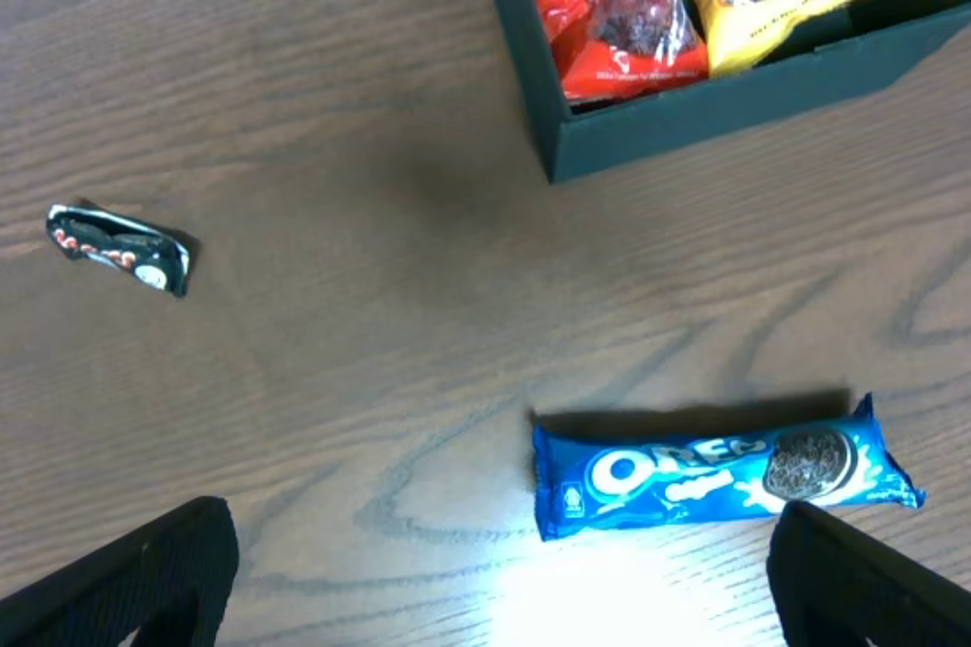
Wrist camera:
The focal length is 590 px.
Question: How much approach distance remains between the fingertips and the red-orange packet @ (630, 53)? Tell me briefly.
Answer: To be level with the red-orange packet @ (630, 53), the gripper must still advance 0.240 meters.

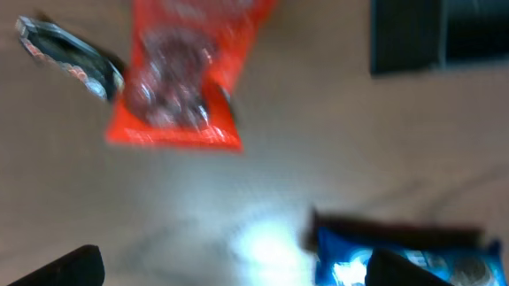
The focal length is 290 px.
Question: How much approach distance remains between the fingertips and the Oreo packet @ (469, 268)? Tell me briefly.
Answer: To be level with the Oreo packet @ (469, 268), the gripper must still advance 0.111 meters.

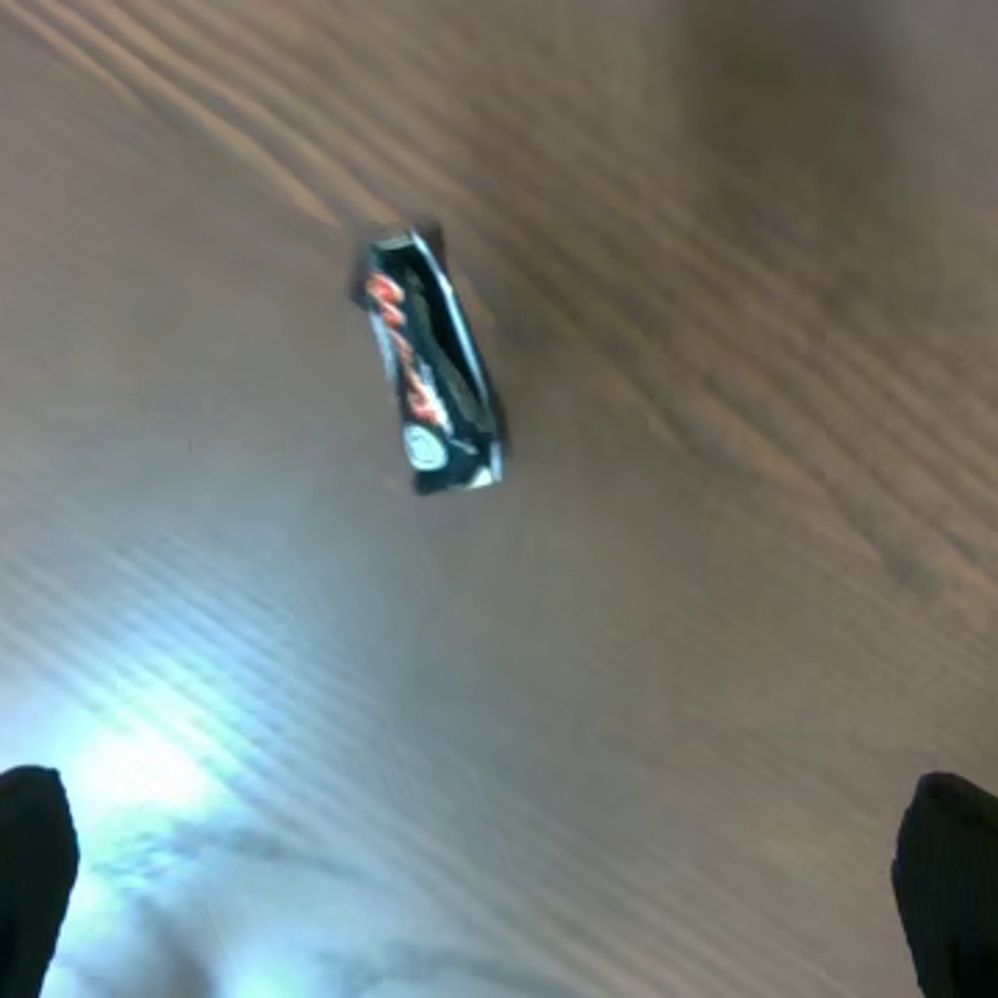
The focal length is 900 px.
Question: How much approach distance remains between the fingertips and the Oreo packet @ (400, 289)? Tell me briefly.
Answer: To be level with the Oreo packet @ (400, 289), the gripper must still advance 0.199 meters.

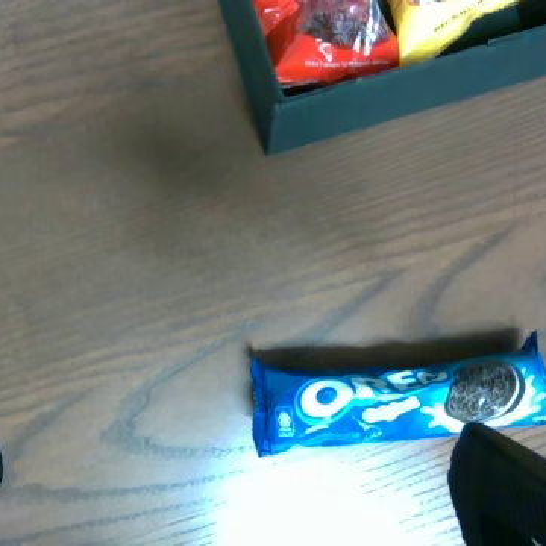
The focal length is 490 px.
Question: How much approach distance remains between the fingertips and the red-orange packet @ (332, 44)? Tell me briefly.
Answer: To be level with the red-orange packet @ (332, 44), the gripper must still advance 0.240 meters.

